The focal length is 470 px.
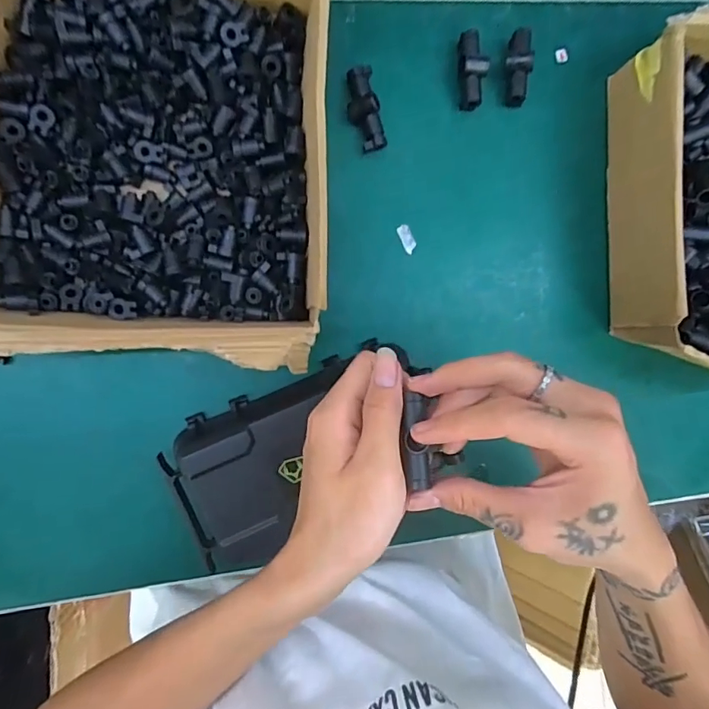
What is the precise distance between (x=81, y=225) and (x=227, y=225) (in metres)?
0.090

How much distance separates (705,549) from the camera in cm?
59.8

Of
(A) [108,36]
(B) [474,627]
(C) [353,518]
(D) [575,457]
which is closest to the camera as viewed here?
(D) [575,457]

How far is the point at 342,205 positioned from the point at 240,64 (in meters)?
0.108

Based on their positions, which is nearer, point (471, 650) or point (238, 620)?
point (238, 620)

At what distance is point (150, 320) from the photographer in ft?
0.961

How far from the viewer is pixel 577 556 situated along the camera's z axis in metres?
0.222

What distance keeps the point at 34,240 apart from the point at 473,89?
12.17 inches

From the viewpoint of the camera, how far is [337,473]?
233mm

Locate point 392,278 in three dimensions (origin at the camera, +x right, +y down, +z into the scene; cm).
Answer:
(2.8, -5.5, 34.8)

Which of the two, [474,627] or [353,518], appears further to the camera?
[474,627]

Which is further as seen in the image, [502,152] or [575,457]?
[502,152]

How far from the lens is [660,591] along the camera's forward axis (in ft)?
0.780

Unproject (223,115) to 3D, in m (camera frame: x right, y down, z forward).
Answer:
(-0.082, -0.150, 0.297)

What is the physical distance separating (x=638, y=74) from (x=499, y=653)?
40.4cm

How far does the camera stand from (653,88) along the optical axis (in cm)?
31.8

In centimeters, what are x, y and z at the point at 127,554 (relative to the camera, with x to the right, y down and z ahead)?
(-15.7, 13.8, 32.8)

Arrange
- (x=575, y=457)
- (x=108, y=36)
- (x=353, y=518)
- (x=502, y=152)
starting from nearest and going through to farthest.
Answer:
(x=575, y=457) < (x=353, y=518) < (x=108, y=36) < (x=502, y=152)

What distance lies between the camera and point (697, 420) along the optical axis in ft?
1.304

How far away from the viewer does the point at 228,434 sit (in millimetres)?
305

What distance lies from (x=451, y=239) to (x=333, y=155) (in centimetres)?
10.5

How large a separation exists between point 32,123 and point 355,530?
29.7 centimetres

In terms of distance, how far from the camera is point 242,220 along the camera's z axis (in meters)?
0.305
